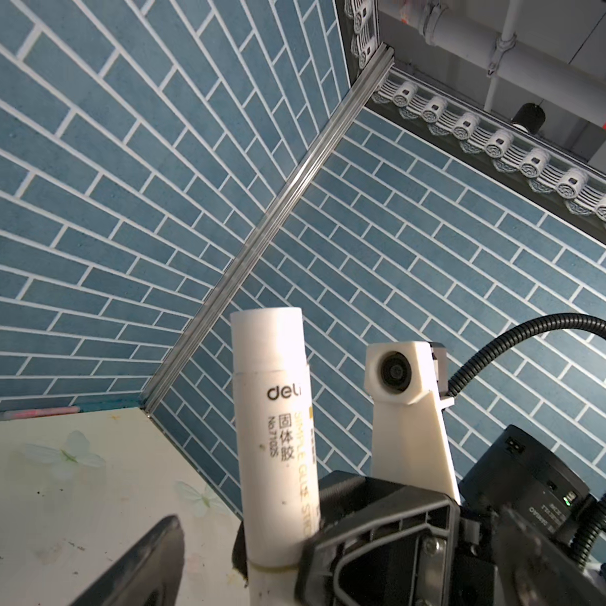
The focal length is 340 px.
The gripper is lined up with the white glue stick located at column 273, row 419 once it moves 18 mm left and 18 mm up.
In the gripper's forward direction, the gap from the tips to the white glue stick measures 21 mm.
